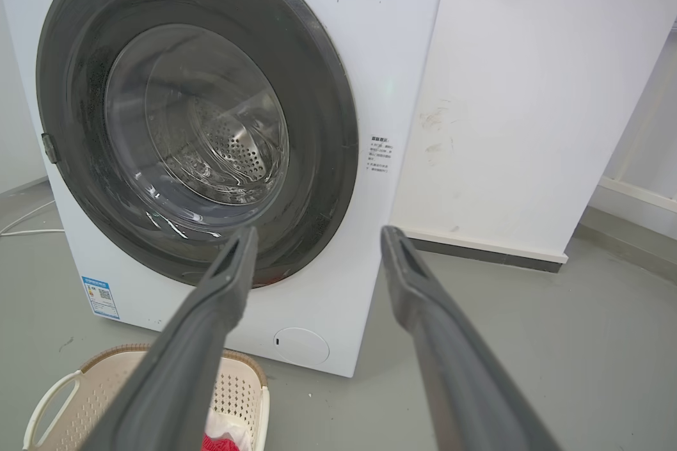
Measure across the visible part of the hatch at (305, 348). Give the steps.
True size ≈ 11.3 cm
Edge pixels: (273, 339), (328, 355)
Size in the image = √((328 − 273)² + (355 − 339)²) = 57 px
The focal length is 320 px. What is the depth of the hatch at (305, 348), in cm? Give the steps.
Depth = focal length × true size ÷ size in the image = 320 × 11.3 ÷ 57 = 63.4 cm
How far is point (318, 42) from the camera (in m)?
0.338
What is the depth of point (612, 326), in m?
0.847
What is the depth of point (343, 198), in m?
0.415
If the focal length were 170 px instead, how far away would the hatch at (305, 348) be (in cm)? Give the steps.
Depth = focal length × true size ÷ size in the image = 170 × 11.3 ÷ 57 = 33.7 cm
